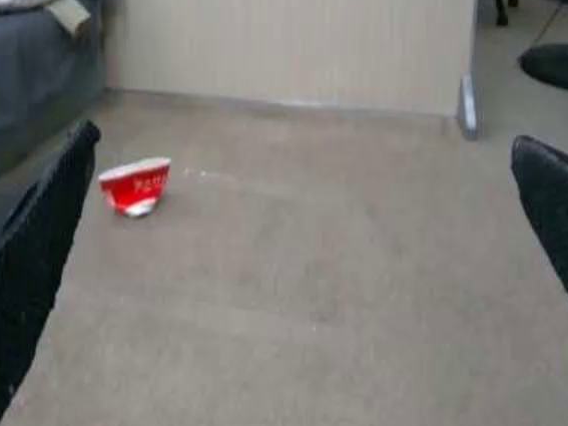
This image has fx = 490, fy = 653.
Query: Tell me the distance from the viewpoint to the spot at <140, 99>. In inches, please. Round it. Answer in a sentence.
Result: The spot at <140, 99> lies at roughly 63 in from the camera.
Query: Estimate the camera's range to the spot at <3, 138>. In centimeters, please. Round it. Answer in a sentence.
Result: The range from the camera to the spot at <3, 138> is 120 cm.
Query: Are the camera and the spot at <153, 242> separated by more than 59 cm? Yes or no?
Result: Yes
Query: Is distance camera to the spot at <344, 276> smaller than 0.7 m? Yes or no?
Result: No
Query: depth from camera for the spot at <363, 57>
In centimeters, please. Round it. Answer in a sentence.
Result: The distance between the lens and the spot at <363, 57> is 147 cm.
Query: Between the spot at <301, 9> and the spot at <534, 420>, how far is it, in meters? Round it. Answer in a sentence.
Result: The straight-line distance between the spot at <534, 420> and the spot at <301, 9> is 1.06 m.
